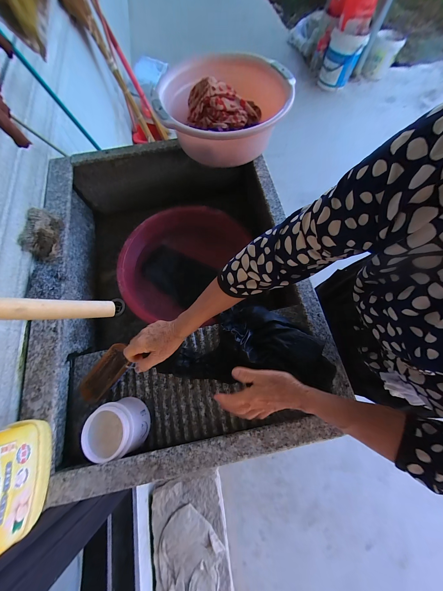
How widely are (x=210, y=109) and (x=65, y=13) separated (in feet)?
3.04

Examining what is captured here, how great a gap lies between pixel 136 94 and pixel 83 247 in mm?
1442

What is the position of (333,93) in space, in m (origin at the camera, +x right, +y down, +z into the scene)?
(1.075, -1.934, 2.002)

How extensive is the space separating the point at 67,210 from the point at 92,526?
76.2cm

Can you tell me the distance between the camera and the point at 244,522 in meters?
0.88

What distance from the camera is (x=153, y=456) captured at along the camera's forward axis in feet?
1.14

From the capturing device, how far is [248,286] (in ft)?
1.05

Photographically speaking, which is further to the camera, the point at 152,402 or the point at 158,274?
the point at 158,274

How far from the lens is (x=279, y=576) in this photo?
0.85 meters

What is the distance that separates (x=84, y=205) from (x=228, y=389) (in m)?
0.73

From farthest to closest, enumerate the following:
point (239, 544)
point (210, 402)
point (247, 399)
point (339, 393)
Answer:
point (239, 544)
point (210, 402)
point (339, 393)
point (247, 399)

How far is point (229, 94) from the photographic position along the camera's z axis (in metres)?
0.50

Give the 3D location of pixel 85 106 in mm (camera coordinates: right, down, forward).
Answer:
(-678, -945, 1047)

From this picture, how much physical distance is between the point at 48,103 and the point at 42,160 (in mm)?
227

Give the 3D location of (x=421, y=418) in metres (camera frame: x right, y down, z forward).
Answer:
(0.255, 0.157, 0.268)

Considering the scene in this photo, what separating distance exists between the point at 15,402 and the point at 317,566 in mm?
1298

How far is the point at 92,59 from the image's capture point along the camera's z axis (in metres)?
0.98

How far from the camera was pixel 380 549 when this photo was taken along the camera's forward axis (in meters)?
0.89

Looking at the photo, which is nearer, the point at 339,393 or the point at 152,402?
the point at 339,393

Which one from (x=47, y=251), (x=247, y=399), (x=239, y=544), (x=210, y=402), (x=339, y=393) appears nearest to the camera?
(x=247, y=399)

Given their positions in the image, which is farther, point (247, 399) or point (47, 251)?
point (47, 251)

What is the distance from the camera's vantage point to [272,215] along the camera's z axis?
0.51 metres

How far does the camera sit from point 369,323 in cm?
27.9
